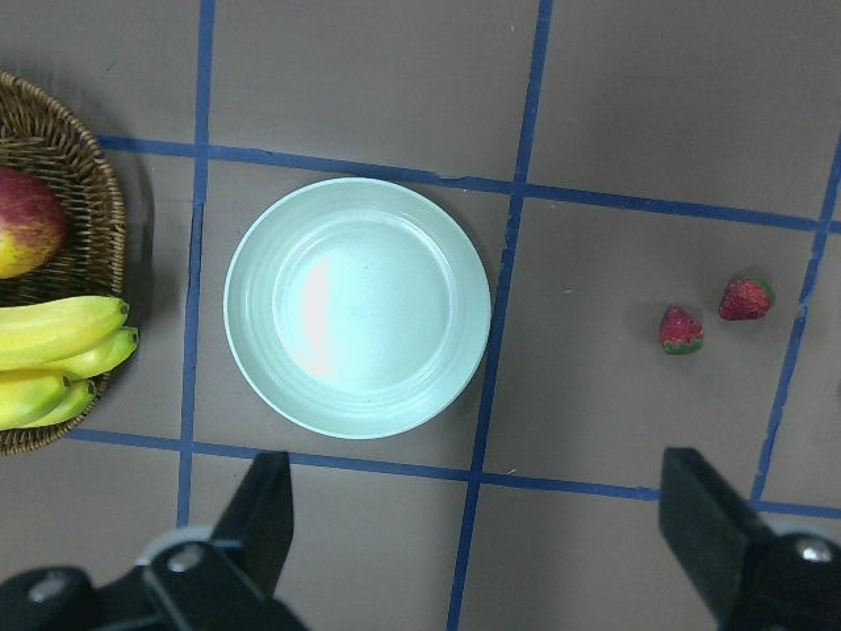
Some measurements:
Real-world size check: the plate at <358, 296> or the strawberry at <681, 331>, which is smaller?
the strawberry
Is the plate at <358, 296> found to the left or right of the strawberry at <681, 331> in this wrist-cam image?
left
